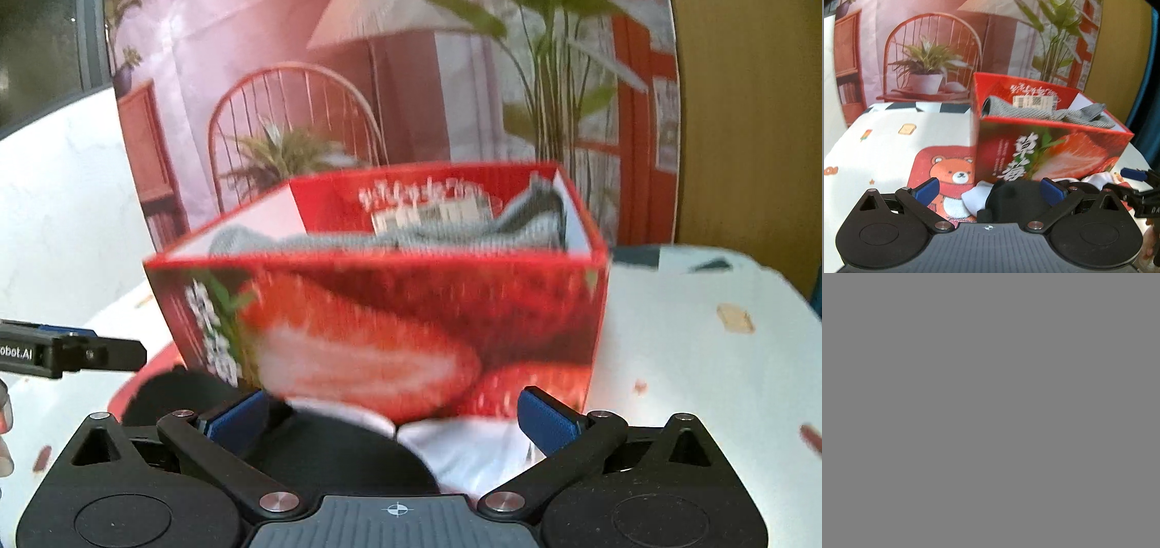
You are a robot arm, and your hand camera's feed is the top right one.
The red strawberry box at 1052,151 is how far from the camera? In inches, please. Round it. 8 inches.
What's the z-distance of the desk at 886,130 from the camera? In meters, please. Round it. 0.32 meters.
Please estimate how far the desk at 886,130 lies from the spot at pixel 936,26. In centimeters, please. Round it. 40 centimeters.
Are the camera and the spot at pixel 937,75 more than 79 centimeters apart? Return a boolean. False
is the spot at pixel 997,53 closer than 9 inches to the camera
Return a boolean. False
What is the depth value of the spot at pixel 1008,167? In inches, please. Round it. 8 inches.
